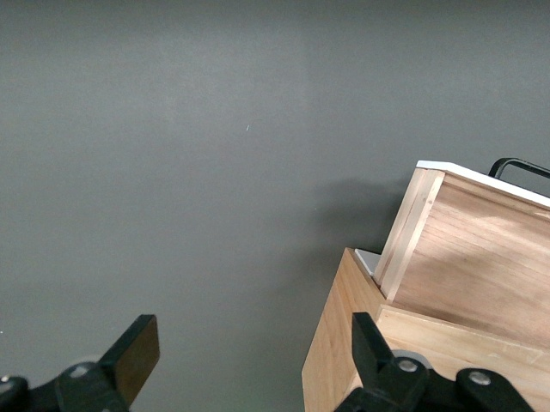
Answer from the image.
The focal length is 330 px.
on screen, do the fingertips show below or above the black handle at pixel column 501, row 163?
below
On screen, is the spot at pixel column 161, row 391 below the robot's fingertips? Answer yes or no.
yes
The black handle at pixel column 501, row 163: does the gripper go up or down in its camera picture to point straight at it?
up
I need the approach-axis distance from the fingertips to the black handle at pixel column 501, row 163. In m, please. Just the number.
0.227
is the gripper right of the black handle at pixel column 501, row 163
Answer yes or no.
no
